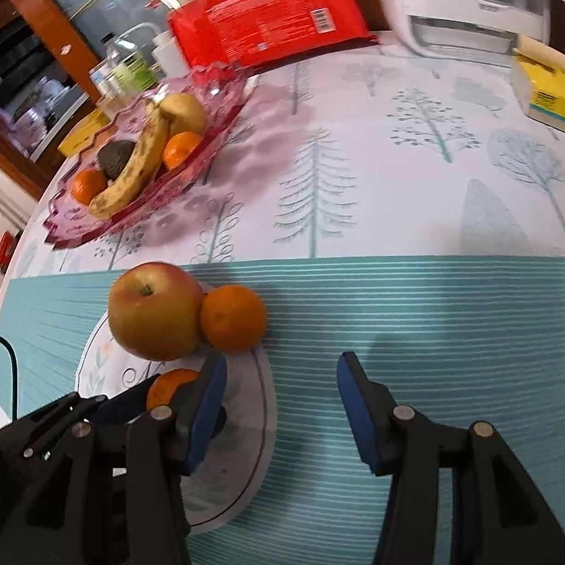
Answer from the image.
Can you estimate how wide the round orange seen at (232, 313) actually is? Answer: 3.8cm
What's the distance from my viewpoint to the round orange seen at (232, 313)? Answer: 15.0cm
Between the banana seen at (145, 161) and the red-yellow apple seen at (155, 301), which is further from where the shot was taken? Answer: The banana
